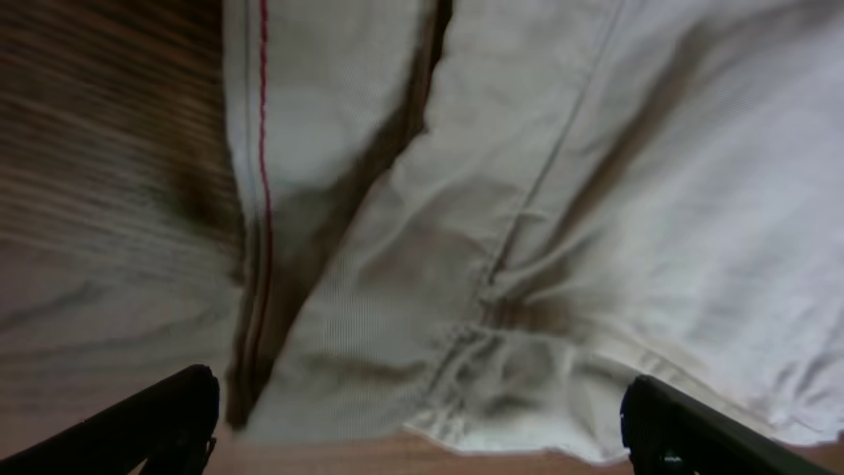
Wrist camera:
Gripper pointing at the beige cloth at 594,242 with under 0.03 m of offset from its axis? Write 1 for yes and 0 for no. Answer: 0
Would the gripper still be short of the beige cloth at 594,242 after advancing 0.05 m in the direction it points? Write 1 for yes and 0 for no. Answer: 1
